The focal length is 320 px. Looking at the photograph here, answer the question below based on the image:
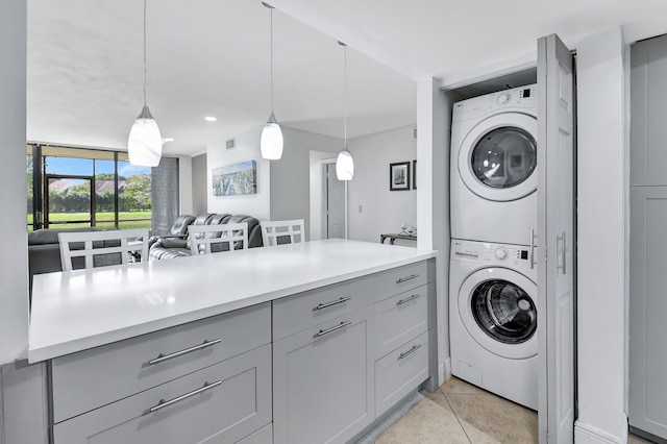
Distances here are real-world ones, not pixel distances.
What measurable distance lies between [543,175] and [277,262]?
1404 mm

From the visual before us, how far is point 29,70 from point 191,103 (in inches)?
54.6

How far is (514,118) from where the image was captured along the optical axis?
1931 millimetres

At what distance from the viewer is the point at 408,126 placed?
193 inches

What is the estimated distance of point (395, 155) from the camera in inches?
201

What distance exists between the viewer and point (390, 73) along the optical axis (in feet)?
9.37

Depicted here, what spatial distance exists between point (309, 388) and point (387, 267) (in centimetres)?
72

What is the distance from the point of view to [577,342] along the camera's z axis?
1703 millimetres

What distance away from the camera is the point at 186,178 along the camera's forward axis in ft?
25.7

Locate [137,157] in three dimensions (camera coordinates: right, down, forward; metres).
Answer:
(-0.95, -0.31, 1.55)

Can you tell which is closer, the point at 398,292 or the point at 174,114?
the point at 398,292

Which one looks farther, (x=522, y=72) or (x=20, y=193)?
(x=522, y=72)

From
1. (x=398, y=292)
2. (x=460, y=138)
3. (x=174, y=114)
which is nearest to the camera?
(x=398, y=292)

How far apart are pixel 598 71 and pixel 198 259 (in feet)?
7.84

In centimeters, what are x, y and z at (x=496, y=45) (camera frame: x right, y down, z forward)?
(93, -100, 182)

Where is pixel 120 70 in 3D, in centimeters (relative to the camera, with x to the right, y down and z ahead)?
(-191, -136, 287)

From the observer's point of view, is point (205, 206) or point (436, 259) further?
point (205, 206)

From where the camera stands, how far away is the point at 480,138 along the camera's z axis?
83.0 inches

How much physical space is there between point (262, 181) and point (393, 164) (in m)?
2.10

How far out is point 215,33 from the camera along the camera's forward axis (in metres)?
2.17

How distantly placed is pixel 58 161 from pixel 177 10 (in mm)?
6482

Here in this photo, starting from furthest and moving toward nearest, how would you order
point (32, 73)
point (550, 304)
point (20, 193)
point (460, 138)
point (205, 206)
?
point (205, 206)
point (32, 73)
point (460, 138)
point (550, 304)
point (20, 193)

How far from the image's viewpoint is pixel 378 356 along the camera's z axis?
1715mm
